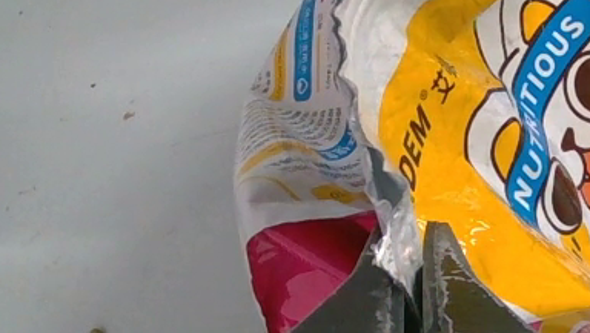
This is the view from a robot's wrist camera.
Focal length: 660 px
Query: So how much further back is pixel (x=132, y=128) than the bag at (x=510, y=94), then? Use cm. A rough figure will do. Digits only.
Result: 31
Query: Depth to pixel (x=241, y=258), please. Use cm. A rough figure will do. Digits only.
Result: 43
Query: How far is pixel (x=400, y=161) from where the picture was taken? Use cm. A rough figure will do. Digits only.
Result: 15
